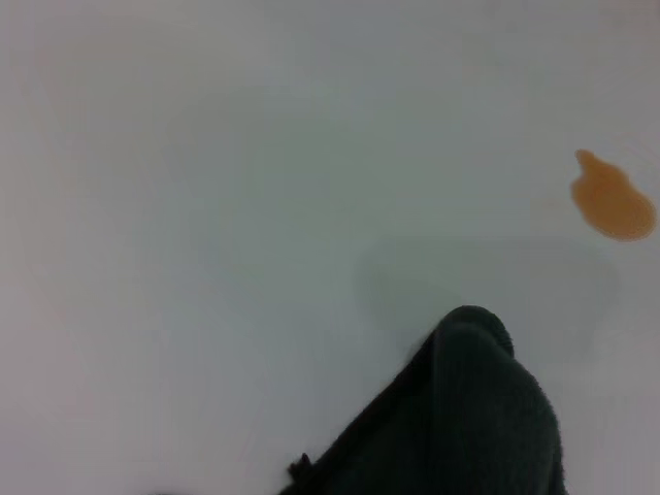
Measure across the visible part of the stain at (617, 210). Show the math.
Actual size ≈ 4.2 cm
Endpoints: (581, 171), (644, 239)
Apparent size = √((644 - 581)² + (239 - 171)²) = 93 px
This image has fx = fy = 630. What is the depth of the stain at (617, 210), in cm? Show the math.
Distance = focal length · actual size / apparent size = 630 · 4.2 / 93 = 28.5 cm
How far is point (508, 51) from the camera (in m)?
0.34
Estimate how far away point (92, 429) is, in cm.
20.4
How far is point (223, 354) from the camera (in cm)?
22.3
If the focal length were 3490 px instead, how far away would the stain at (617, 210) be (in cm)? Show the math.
Distance = focal length · actual size / apparent size = 3490 · 4.2 / 93 = 157.6 cm
